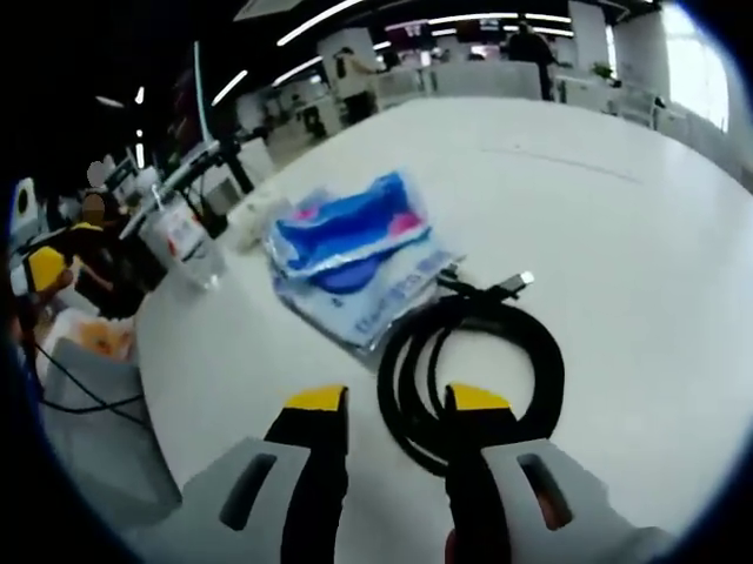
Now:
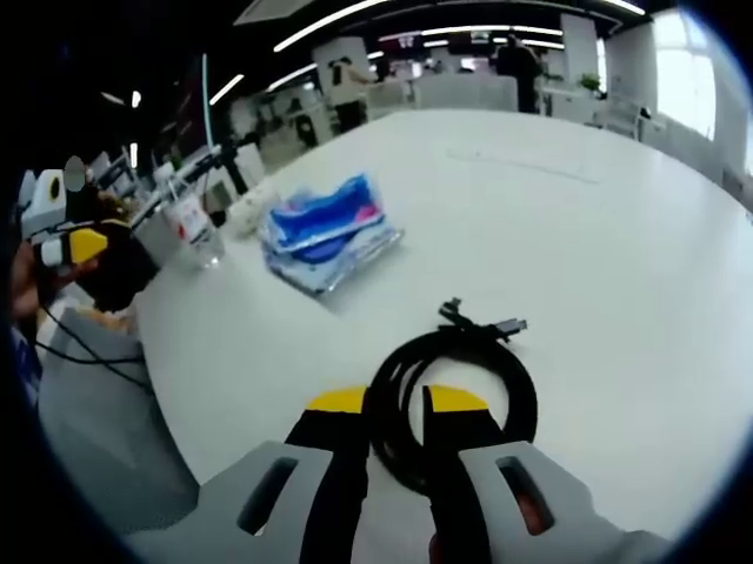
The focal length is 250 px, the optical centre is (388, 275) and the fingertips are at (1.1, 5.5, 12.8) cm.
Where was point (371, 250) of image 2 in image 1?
[423, 286]
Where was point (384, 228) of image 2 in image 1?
[433, 249]
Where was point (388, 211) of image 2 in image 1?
[432, 221]
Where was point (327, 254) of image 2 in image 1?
[356, 282]
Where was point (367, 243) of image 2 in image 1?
[414, 272]
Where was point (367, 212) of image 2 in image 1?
[405, 222]
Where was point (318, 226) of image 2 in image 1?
[340, 240]
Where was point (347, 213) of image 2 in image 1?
[379, 223]
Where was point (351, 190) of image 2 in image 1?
[382, 193]
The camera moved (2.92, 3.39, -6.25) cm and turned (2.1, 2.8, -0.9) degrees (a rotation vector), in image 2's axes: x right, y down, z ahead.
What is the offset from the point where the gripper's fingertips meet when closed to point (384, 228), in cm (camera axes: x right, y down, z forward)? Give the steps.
In image 1: (433, 249)
Lens distortion: small
Corrected for the turn = (433, 249) rotated by (-2.1, -2.8, 0.9) degrees = (421, 259)
Disparity in x = 421 - 384 = 37 px
Pixels from centre = 421 - 388 = 33 px
Depth = (focal length * move right - pixels from centre * move ahead) / disparity = (250 * 2.92 - 33 * (-6.25)) / 37 = (730 - (-206.25)) / 37 = 936.25 / 37 = 25.3 cm
Right of the camera = (x - centre x) * depth / focal length = (384 - 388) * 25.3 / 250 = -0.4 cm
Down from the camera = (y - centre y) * depth / focal length = (228 - 275) * 25.3 / 250 = -4.8 cm
Offset = (right, down, depth) - fingertips = (-0.4, -4.8, 25.3) - (1.1, 5.5, 12.8) = (-1.5, -10.3, 12.5) cm
If I closed now, would that point be between the fingertips? no
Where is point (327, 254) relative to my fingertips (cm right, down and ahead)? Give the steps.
In image 1: (356, 282)
Lens distortion: small
Corrected for the turn = (356, 282) rotated by (-2.1, -2.8, 0.9) degrees = (343, 291)
Disparity in y = 291 - 254 = 37 px
Pixels from centre = 291 - 275 = 16 px
Depth = (focal length * move down - pixels from centre * move ahead) / disparity = (250 * 3.39 - 16 * (-6.25)) / 37 = (847.5 - (-100)) / 37 = 947.5 / 37 = 25.6 cm
Right of the camera: about -6.4 cm
Down from the camera: about -2.2 cm
Offset = (right, down, depth) - fingertips = (-6.4, -2.2, 25.6) - (1.1, 5.5, 12.8) = (-7.5, -7.7, 12.8) cm
If I closed now, would that point be between the fingertips? no
